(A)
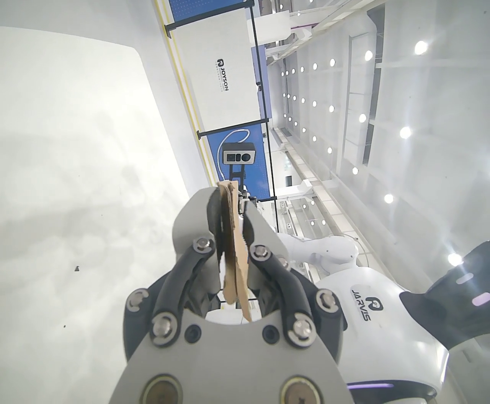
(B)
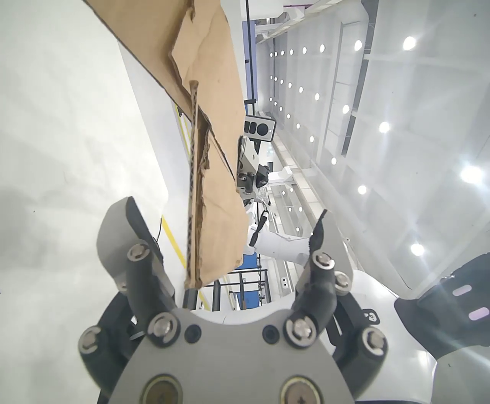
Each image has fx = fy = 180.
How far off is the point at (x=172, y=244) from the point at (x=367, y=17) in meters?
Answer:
roughly 5.80m
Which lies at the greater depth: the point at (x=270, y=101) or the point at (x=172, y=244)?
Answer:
The farther one is the point at (x=270, y=101).
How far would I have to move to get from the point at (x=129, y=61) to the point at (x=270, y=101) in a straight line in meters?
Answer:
Best guess: 6.82m.
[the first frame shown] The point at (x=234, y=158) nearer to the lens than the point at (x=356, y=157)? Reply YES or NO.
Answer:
YES
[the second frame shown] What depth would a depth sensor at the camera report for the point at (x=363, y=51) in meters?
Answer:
3.72m.
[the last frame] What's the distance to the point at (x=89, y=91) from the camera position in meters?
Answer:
About 0.34m from the camera.
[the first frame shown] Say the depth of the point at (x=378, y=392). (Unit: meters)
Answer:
It's about 0.31m away.
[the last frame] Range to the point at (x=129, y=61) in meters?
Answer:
1.58m from the camera.
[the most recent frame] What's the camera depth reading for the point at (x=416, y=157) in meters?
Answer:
3.22m from the camera.
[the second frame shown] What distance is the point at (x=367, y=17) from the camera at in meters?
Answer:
Approximately 3.41m.
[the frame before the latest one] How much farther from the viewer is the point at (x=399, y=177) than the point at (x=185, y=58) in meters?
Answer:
Something like 1.29m.
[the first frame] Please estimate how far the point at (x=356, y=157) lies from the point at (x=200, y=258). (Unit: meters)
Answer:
About 5.93m.
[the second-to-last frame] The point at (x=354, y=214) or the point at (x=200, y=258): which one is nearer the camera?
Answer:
Should be the point at (x=200, y=258).
